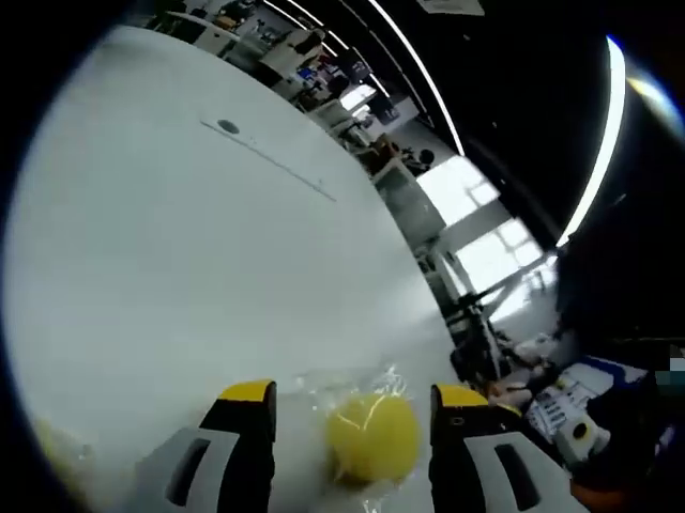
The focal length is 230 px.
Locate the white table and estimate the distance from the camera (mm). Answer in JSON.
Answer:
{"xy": [193, 246], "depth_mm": 133}

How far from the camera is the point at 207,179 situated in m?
0.171

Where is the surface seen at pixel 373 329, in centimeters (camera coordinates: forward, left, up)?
(28.5, -2.4, -6.5)

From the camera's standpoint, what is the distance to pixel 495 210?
396.3cm

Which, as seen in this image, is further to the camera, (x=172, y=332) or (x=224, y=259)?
(x=224, y=259)

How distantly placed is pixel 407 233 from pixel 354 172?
0.376 meters

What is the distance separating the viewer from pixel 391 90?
448.5cm

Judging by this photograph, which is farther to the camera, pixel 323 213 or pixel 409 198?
pixel 409 198

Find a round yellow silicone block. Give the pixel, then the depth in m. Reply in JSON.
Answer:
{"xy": [373, 436], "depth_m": 0.126}

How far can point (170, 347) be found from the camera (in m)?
0.090

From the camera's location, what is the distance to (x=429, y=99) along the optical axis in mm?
3768

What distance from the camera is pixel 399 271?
1.738ft

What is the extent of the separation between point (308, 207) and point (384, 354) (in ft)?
0.757

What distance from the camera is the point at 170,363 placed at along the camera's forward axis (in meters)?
0.085

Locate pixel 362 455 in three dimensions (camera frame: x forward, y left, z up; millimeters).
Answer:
(114, -5, -114)

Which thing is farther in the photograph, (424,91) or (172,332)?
(424,91)

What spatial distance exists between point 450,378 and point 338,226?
40.9 centimetres

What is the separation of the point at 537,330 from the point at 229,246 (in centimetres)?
468.9

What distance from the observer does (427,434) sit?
253mm
